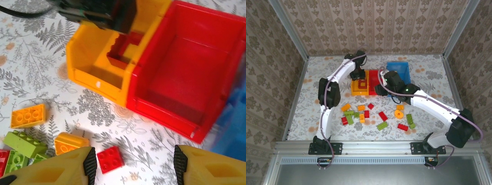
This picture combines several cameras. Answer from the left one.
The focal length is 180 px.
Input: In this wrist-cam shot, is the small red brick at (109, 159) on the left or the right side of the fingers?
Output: Confirmed: left.
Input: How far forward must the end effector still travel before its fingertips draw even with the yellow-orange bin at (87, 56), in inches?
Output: Estimated 9.9 inches.
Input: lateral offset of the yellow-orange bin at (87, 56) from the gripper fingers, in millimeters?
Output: It's 82 millimeters left.
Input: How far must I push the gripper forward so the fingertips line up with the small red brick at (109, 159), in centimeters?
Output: About 12.5 centimeters, forward only.
